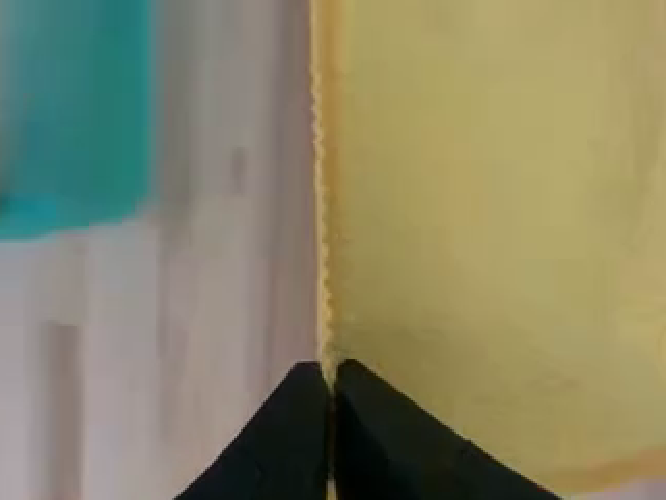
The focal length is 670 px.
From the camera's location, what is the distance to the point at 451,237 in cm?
16.9

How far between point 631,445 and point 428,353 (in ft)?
0.173

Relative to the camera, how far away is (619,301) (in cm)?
16.9

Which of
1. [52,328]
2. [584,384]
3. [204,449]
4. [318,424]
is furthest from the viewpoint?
[52,328]

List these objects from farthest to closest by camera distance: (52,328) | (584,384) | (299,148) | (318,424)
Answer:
(52,328), (299,148), (584,384), (318,424)

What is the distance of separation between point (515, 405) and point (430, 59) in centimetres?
8.8

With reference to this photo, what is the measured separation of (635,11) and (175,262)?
6.64 inches

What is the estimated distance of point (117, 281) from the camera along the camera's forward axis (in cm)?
27.1

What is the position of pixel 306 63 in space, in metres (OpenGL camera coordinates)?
(-0.010, 0.061, -0.221)

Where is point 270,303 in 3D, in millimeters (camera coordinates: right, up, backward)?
(-22, -19, -232)

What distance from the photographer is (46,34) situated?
22.2 cm

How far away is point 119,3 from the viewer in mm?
247

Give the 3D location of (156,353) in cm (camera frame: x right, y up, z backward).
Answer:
(-7.1, -4.1, -26.1)

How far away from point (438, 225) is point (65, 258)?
18.8cm

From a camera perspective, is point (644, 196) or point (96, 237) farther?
point (96, 237)

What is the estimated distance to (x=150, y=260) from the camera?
26.0 cm

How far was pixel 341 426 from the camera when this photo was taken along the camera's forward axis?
88mm

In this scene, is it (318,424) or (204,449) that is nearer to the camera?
(318,424)

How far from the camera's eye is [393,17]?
0.173 meters

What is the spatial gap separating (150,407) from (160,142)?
10.6cm

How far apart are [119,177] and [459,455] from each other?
214mm

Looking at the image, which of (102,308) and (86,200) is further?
(102,308)

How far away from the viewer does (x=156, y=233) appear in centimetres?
25.8
